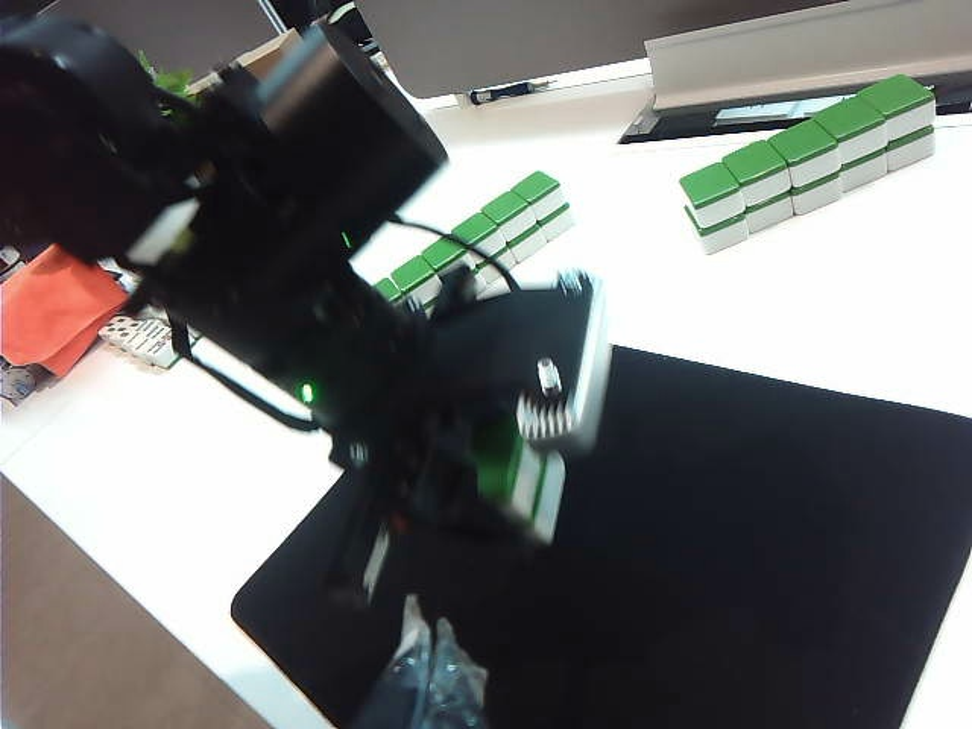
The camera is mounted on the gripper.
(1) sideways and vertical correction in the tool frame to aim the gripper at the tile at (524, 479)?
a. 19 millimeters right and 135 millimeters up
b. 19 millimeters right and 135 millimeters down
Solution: b
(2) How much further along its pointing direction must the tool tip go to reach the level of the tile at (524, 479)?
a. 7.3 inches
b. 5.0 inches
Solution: a
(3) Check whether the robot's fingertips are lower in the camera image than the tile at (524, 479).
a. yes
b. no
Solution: a
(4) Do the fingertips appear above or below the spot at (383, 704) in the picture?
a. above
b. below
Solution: a
